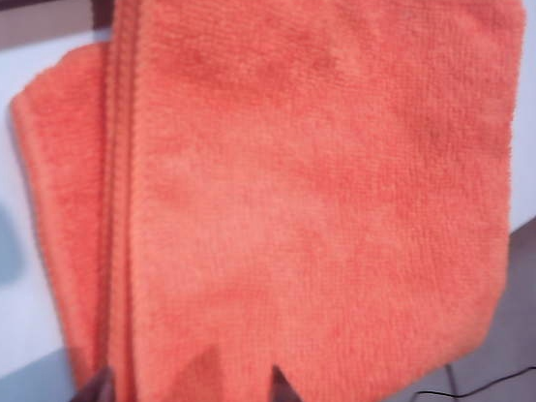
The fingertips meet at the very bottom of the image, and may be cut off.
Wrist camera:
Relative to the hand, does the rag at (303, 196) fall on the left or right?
Right
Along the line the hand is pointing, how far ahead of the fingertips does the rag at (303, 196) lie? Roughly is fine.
7 cm
